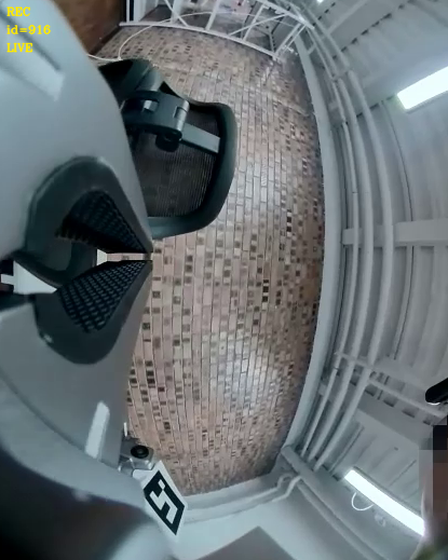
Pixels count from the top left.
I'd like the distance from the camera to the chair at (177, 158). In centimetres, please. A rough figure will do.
That's 20 cm.
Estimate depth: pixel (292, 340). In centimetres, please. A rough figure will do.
Maybe 129 cm.
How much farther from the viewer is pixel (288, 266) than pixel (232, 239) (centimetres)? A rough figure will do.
Roughly 16 cm.
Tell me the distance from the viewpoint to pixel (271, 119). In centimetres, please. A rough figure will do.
95 cm from the camera.
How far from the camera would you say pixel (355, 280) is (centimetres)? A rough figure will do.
Roughly 113 cm from the viewpoint.
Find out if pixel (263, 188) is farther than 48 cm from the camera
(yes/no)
yes
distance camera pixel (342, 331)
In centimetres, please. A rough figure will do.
It's roughly 142 cm from the lens.
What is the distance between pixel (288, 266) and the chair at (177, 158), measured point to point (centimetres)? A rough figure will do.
About 113 cm.
